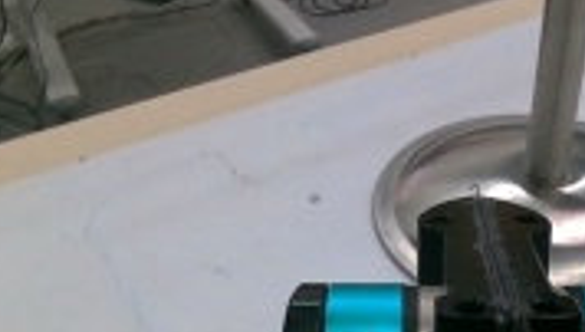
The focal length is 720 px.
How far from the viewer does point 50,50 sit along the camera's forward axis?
71.13 inches

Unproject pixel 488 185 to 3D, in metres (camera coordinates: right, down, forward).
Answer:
(0.089, 0.009, 0.314)

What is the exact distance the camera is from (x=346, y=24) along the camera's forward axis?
6.542ft

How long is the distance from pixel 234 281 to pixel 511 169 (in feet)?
0.441

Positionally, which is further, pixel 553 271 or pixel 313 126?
pixel 313 126

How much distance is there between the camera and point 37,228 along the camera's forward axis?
1.096ft

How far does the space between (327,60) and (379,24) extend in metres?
1.577

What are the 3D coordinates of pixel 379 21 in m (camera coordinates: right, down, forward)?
(0.249, -0.399, 2.005)

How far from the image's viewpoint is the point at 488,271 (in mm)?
81

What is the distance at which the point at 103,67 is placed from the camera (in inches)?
74.46

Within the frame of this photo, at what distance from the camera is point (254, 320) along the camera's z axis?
0.895 ft

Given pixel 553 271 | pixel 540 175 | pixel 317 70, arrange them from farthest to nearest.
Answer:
pixel 317 70, pixel 540 175, pixel 553 271

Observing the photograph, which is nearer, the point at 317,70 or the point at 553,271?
the point at 553,271

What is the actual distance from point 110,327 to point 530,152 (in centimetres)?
18.4

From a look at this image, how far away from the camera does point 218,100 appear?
417 mm

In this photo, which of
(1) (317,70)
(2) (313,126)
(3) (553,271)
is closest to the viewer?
(3) (553,271)

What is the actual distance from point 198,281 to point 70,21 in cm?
198.0

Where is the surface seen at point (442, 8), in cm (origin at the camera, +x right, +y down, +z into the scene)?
(43.4, -45.1, 204.6)

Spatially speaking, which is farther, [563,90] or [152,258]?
[152,258]

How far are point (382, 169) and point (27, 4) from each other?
1657 mm

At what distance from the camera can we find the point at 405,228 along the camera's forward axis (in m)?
0.300

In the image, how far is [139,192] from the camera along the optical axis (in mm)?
349

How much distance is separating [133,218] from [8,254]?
0.052 meters
